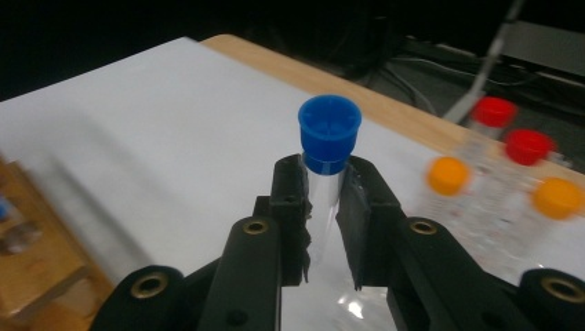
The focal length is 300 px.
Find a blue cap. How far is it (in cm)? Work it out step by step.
Pixel: (330, 115)
Edges: (301, 135), (356, 135)
Size in pixels = 356 - 301 = 55 px
Actual size: about 1.2 cm
Depth = focal length * actual size / size in pixels = 300 * 1.2 / 55 = 6.5 cm
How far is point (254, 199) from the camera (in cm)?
30.0
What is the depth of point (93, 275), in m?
0.226
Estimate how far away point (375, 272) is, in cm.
7.9
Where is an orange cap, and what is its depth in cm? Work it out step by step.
Pixel: (447, 175)
Edges: (438, 193), (456, 158)
Size in pixels = sqrt((456 - 438)^2 + (193 - 158)^2) = 39 px
Actual size: about 2.2 cm
Depth = focal length * actual size / size in pixels = 300 * 2.2 / 39 = 16.9 cm
